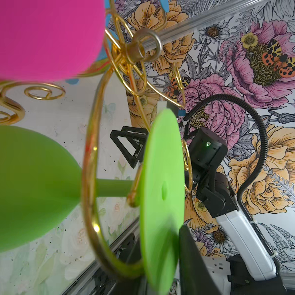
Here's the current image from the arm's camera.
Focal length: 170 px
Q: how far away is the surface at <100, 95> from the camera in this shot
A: Relative to the camera, the surface at <100, 95> sits at a depth of 8.4 cm.
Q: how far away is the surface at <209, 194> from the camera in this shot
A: Relative to the camera, the surface at <209, 194> sits at a depth of 32.9 cm.
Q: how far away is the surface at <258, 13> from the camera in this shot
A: Relative to the camera, the surface at <258, 13> sits at a depth of 59.2 cm.
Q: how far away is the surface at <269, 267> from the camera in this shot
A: Relative to the camera, the surface at <269, 267> sits at a depth of 34.5 cm.
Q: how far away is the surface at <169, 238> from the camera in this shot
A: Relative to the camera, the surface at <169, 238> sits at a depth of 7.9 cm.
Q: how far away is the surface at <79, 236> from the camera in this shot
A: Relative to the camera, the surface at <79, 236> sits at a depth of 44.6 cm.
